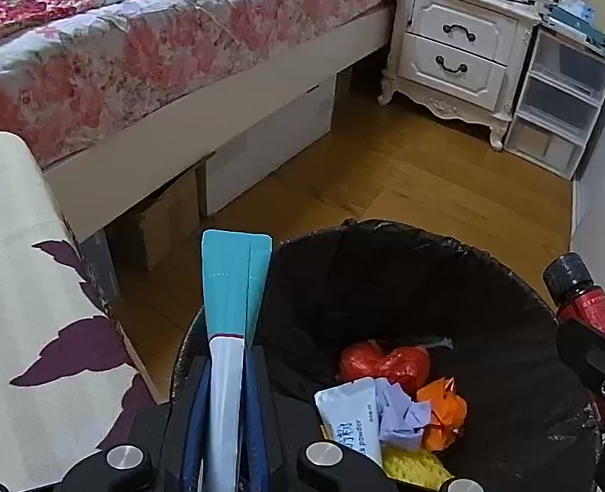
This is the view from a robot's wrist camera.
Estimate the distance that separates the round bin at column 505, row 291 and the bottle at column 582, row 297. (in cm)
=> 17.7 centimeters.
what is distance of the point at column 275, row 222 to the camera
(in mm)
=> 1223 millimeters.
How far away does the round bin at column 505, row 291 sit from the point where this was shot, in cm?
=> 32.5 centimeters.
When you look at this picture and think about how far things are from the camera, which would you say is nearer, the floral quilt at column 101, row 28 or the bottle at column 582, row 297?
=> The bottle.
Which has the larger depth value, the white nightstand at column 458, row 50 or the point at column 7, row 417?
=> The white nightstand at column 458, row 50.
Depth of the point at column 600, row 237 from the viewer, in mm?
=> 1011 millimeters.
